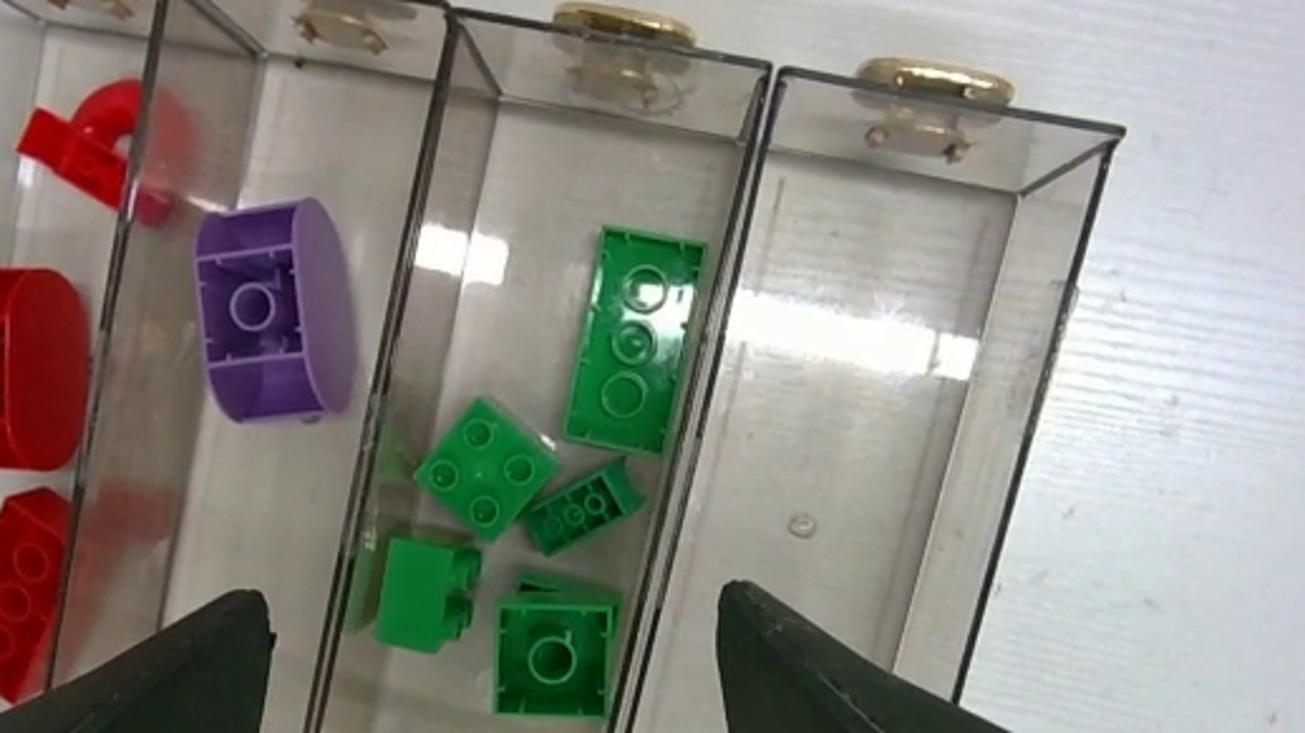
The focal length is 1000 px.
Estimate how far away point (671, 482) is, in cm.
24.8
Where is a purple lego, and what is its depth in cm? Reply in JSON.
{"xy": [273, 270], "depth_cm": 28.2}
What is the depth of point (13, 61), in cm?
32.6
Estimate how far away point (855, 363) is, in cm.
29.6
